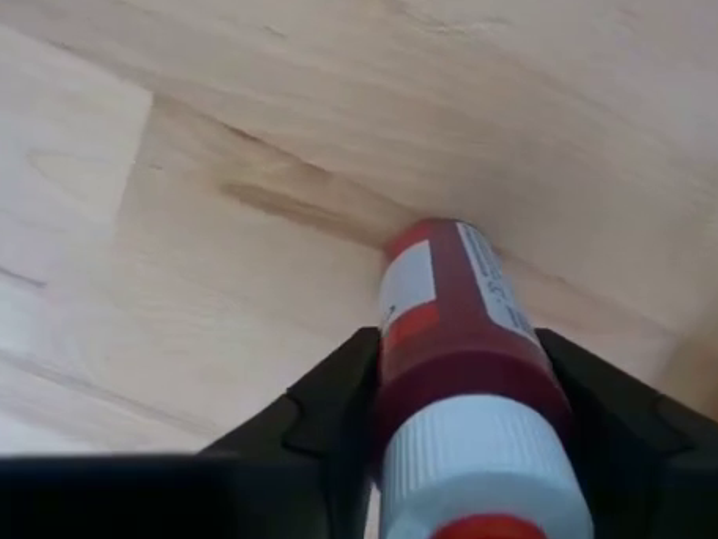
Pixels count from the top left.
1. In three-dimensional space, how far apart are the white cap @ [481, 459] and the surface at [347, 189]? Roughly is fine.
10 cm
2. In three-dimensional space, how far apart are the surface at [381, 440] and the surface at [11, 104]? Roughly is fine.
13 cm
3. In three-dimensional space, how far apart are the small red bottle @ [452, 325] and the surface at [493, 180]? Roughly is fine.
7 cm
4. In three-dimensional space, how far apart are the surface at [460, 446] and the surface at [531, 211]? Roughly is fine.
9 cm
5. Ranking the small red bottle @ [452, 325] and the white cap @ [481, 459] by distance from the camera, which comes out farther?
the small red bottle
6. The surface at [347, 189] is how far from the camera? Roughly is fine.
14 cm
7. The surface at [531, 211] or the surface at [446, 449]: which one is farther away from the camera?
the surface at [531, 211]
